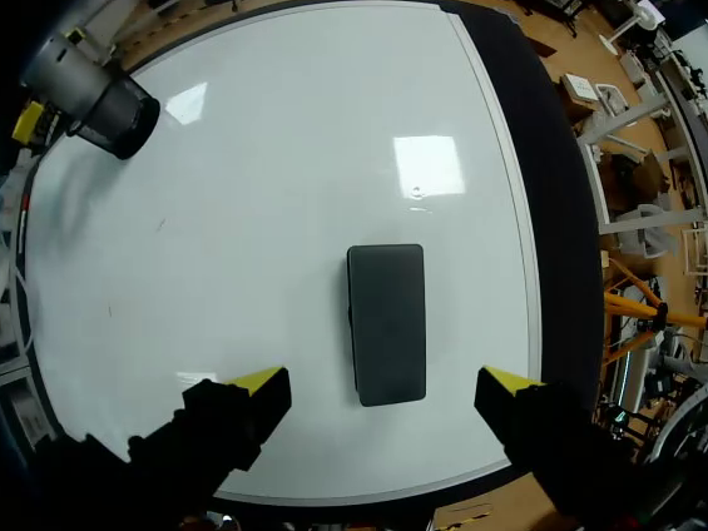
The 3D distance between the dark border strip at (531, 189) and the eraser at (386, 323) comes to 19.5 centimetres.
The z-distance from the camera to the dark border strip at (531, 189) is 20.7 centimetres.
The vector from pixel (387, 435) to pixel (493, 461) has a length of 13.6 centimetres.
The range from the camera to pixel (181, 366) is 20.0 centimetres.
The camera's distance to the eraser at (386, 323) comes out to 15.6 centimetres.
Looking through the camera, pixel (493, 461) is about 19.9 centimetres away.
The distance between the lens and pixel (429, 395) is 20.1 centimetres.
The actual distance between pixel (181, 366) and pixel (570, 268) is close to 40.2 centimetres.
